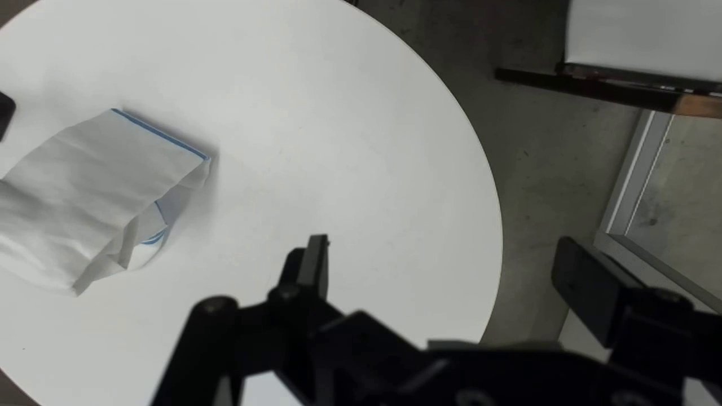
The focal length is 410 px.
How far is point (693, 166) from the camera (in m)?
1.28
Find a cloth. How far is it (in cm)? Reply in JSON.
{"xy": [95, 180], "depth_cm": 44.9}
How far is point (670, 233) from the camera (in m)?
1.35
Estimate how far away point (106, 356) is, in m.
0.71
